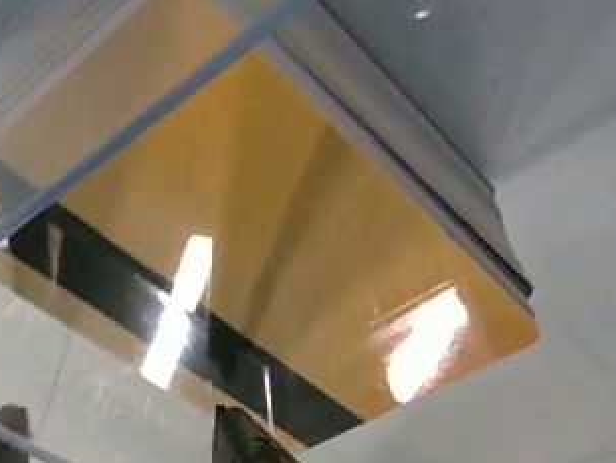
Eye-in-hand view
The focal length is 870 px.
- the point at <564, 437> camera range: 10 inches
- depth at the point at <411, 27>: 6 inches
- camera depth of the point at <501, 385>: 9 inches
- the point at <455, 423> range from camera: 9 inches
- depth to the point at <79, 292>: 5 inches
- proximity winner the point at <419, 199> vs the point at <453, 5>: The point at <419, 199>
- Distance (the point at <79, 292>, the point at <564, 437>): 6 inches
